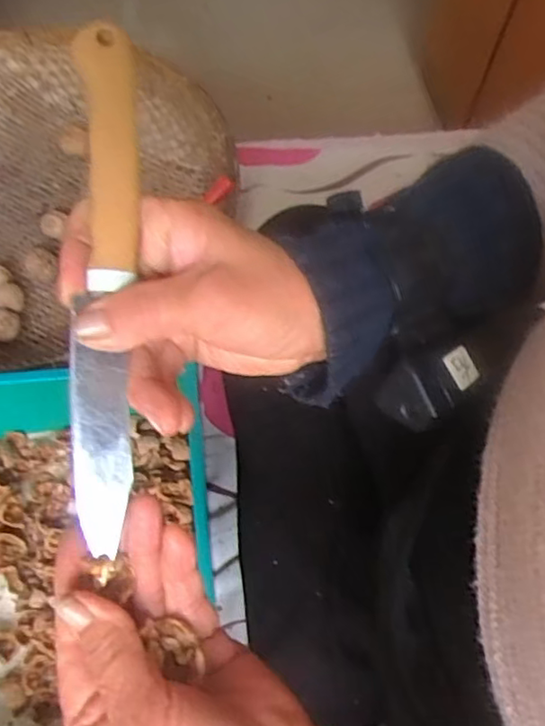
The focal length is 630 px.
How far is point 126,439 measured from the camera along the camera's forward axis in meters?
0.263

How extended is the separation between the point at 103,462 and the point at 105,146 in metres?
0.127

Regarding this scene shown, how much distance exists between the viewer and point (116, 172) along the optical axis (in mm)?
250

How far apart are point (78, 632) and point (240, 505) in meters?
0.284

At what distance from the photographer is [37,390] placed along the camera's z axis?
478 mm

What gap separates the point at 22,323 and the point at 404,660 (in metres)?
0.456

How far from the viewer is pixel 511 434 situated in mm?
239

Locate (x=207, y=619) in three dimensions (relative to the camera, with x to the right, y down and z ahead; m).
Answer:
(-0.027, 0.104, 0.253)

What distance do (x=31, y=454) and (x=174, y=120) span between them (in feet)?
1.259

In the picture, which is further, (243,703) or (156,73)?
(156,73)

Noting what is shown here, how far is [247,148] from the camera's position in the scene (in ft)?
2.333

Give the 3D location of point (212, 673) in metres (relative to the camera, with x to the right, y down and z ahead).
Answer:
(-0.024, 0.123, 0.245)

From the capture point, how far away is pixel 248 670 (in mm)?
249

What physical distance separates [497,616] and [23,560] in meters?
0.382

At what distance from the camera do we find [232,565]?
50.0 centimetres

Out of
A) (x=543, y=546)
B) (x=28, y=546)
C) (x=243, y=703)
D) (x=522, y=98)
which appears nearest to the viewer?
(x=543, y=546)

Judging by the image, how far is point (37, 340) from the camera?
578mm

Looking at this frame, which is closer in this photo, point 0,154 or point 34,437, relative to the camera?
point 34,437

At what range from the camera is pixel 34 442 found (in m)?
0.528

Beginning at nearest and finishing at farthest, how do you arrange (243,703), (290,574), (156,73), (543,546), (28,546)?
(543,546)
(243,703)
(290,574)
(28,546)
(156,73)

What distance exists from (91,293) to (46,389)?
25.7 centimetres

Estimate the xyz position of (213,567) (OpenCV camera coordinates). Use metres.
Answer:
(-0.047, 0.163, 0.498)

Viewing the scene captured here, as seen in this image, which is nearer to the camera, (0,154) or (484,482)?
(484,482)
